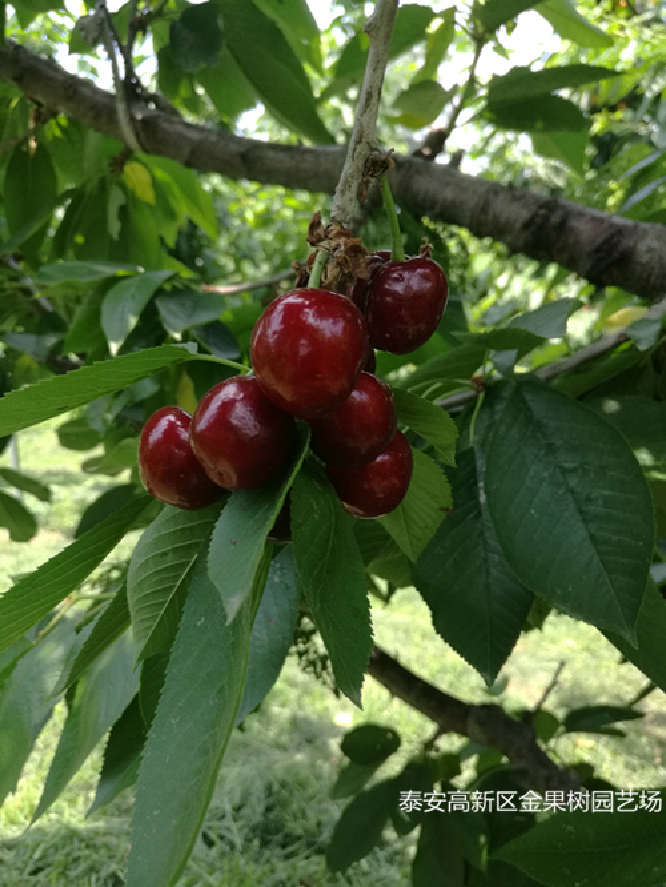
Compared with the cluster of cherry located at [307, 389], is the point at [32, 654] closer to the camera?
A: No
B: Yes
A
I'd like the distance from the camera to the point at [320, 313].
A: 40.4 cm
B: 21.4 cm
B
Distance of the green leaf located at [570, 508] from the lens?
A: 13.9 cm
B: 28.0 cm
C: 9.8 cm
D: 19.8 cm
B
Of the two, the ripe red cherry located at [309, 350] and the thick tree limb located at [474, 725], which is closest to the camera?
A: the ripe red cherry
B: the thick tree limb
A
